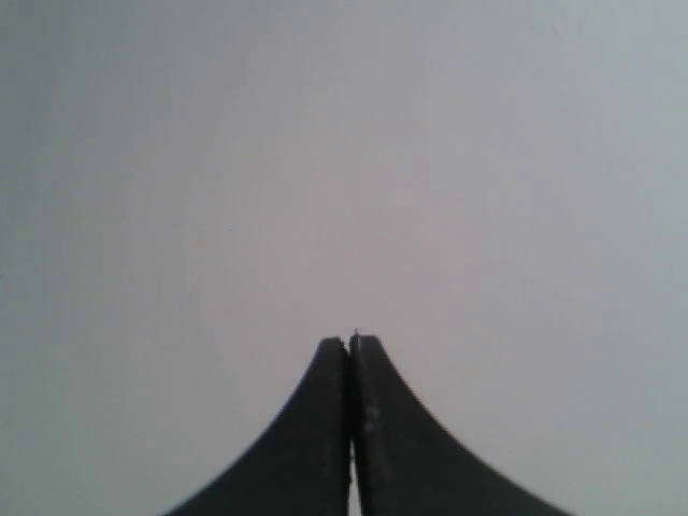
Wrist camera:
> Tell me how far into the scene the spot at (606, 423) sits, measured from the camera. No need to be exact.
Approximately 14 in.
> Between the spot at (385, 423) and the spot at (51, 20), what's the distance? No need to be exact.
Approximately 17 in.
> Which is nearer in depth, the spot at (109, 463) or the spot at (385, 423)?
The spot at (385, 423).
> The spot at (41, 430) is how far from the camera? No need to be exact.
Approximately 16 in.
> Tell me how far into the scene the spot at (51, 20) sits, measured from the camera. No need to be exact.
Approximately 16 in.
